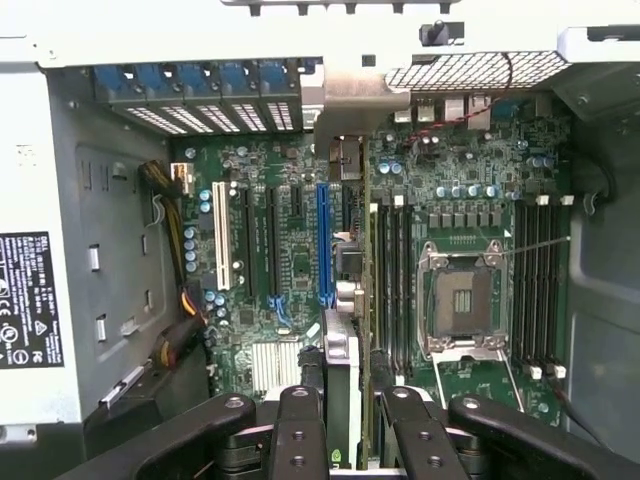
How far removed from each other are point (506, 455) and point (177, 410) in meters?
0.216

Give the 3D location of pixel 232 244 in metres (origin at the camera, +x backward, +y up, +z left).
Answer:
(-0.324, 0.000, 0.071)

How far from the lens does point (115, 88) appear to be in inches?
7.94

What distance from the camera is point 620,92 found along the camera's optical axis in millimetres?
226

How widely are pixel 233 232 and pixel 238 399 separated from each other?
0.768ft

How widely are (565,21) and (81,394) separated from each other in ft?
0.955

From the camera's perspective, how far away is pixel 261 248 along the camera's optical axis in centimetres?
32.5

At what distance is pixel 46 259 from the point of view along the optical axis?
180 mm

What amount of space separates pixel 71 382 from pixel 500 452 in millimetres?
187

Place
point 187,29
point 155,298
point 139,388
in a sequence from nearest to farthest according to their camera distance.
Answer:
1. point 187,29
2. point 139,388
3. point 155,298

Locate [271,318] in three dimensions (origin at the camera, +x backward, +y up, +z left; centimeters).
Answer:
(-33.1, -6.2, 4.0)

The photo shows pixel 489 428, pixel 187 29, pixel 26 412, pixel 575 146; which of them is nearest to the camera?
pixel 489 428

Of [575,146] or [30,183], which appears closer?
[30,183]

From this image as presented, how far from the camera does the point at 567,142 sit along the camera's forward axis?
322mm

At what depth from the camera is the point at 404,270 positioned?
32.7 cm

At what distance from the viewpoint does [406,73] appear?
238 millimetres

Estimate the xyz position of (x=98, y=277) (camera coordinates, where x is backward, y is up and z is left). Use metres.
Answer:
(-0.210, -0.017, 0.118)

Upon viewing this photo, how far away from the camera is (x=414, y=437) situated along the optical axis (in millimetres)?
83

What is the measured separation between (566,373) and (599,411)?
39 mm

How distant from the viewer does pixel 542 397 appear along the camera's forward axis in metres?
0.343

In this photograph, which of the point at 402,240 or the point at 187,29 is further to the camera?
the point at 402,240

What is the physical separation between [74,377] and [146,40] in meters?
0.158

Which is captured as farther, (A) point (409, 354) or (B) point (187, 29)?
(A) point (409, 354)
